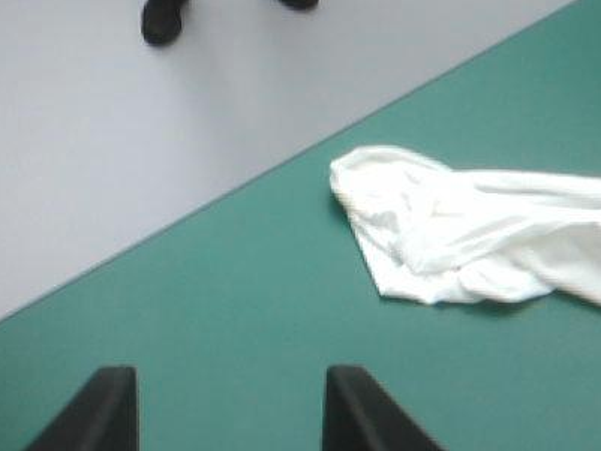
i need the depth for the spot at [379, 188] 61.3 centimeters.
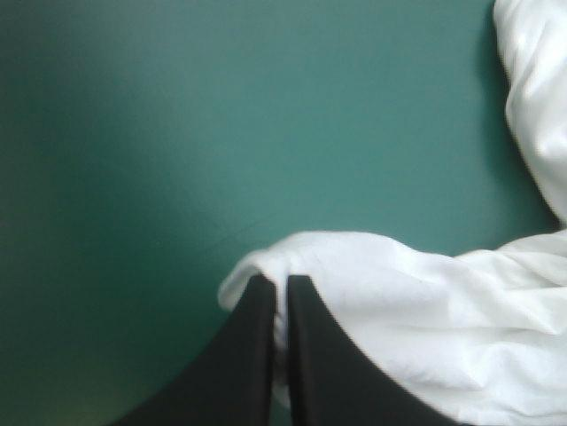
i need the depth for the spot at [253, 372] 7.2 centimeters.
